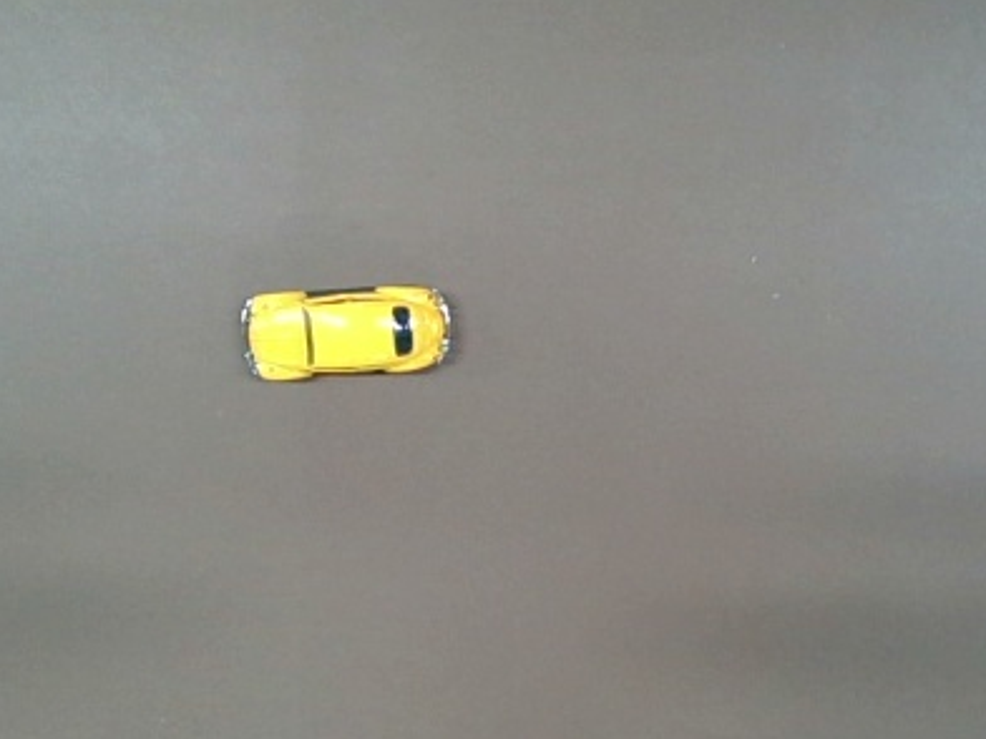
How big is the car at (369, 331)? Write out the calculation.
Physical size: about 11.1 cm
Edges: (245, 338), (451, 327)
Apparent size = sqrt((451 - 245)^2 + (338 - 327)^2) = 206 px
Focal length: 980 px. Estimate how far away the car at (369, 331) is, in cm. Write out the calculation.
Distance from the camera = focal length * physical size / apparent size = 980 * 11.1 / 206 = 52.8 cm
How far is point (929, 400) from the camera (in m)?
0.54
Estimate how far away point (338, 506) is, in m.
0.56
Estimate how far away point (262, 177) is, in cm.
52.9
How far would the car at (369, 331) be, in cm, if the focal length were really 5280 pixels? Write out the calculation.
Distance from the camera = focal length * physical size / apparent size = 5280 * 11.1 / 206 = 284.5 cm
